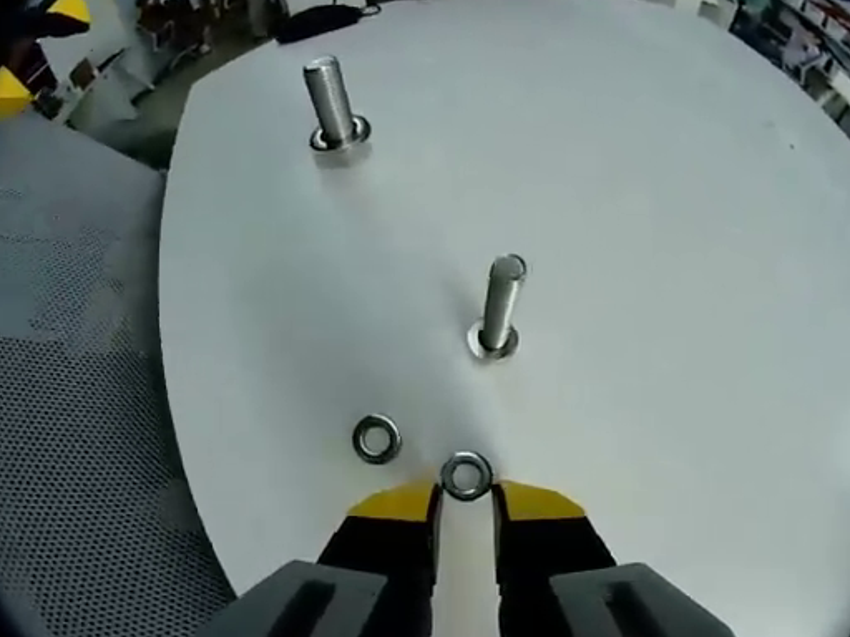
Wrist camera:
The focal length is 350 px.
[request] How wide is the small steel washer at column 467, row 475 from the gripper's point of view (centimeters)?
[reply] Roughly 1.9 centimeters.
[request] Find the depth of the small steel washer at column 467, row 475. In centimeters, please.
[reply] Roughly 12.4 centimeters.
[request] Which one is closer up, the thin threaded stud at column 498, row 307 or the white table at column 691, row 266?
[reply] The thin threaded stud.
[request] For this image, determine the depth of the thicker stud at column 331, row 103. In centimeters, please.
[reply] Roughly 15.0 centimeters.
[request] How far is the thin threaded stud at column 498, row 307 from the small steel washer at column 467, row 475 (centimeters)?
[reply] Roughly 6.6 centimeters.
